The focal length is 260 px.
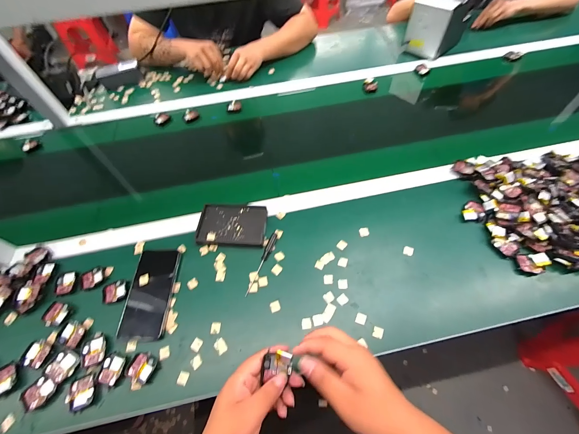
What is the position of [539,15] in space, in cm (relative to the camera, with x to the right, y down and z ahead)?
(95.7, -77.0, 98.8)

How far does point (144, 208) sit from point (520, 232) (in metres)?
1.107

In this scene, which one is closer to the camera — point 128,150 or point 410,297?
point 410,297

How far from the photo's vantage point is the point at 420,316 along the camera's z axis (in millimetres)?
442

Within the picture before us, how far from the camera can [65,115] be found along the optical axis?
2.505ft

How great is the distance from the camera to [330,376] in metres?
0.298

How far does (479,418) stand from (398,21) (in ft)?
5.163

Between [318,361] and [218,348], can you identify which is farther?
[218,348]

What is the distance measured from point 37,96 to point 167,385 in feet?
2.647

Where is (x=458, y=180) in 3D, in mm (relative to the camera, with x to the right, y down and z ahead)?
(376, -80, 577)

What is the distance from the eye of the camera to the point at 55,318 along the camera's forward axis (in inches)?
18.00

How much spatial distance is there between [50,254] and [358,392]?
0.626 metres

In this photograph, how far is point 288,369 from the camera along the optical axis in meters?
0.342

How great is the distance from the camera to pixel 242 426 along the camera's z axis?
287 millimetres

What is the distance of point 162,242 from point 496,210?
690 millimetres

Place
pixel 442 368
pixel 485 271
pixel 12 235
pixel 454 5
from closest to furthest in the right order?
pixel 485 271 → pixel 12 235 → pixel 454 5 → pixel 442 368

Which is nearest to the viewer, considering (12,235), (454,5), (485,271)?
(485,271)

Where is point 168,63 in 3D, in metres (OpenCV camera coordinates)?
(-0.417, -0.529, 0.895)

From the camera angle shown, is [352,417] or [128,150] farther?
[128,150]

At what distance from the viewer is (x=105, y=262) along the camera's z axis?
0.525 meters

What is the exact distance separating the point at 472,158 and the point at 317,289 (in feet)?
1.540

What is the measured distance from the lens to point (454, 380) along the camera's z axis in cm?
99.6

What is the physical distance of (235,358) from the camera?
415 millimetres
